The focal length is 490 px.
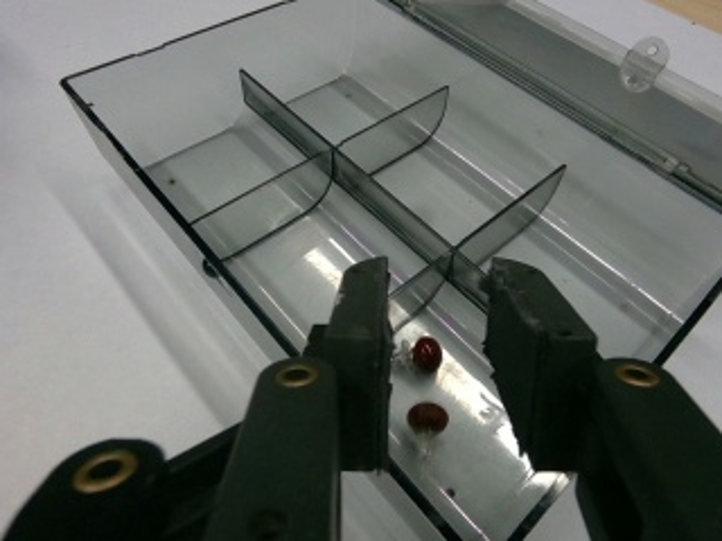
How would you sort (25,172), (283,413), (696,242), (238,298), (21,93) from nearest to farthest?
(283,413) → (238,298) → (696,242) → (25,172) → (21,93)

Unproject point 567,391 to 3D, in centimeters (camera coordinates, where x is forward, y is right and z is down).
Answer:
(7.1, 3.1, 1.8)

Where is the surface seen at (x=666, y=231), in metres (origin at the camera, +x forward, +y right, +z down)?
(0.154, 0.101, -0.013)

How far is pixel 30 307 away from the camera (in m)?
0.17

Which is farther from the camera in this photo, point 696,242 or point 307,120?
point 307,120

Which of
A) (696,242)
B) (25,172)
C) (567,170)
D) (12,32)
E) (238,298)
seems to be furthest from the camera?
(12,32)

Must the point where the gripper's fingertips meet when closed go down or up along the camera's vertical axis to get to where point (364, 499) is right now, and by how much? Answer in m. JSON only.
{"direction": "down", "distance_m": 0.054}

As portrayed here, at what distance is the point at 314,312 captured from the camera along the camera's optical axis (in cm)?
16.5

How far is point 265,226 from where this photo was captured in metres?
0.18

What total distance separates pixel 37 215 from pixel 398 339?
0.14 meters

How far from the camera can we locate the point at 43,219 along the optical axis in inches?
7.43

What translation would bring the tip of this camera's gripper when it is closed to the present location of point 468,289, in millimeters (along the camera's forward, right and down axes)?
(47, 18, -2)

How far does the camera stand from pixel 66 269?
176mm

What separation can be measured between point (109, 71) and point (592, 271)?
0.592ft

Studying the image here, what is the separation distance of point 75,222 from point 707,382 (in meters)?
0.23

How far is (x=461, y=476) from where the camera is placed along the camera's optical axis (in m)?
0.14

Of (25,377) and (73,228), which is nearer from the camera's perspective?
(25,377)

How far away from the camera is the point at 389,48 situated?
0.21m

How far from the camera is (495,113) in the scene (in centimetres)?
18.5

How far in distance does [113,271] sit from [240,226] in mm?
48

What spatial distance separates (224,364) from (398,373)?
54 mm

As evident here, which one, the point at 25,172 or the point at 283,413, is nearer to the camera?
the point at 283,413

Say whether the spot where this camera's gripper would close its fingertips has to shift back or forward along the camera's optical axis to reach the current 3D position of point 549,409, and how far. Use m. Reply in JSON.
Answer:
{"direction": "back", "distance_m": 0.040}

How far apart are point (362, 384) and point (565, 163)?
0.14 meters

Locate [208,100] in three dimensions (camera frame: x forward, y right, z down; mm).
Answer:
(201, -61, -68)

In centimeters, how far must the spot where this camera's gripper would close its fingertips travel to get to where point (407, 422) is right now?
4.9

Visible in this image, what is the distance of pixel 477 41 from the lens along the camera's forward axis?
177mm
